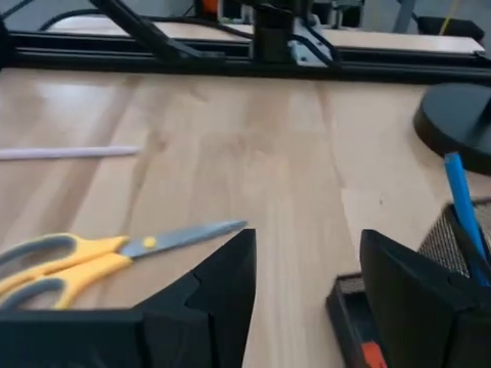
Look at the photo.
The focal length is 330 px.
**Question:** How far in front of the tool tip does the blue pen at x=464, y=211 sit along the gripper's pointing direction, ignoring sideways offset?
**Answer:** 5.4 cm in the pointing direction.

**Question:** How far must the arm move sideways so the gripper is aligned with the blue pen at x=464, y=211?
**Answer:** Probably 8.5 cm to the right.

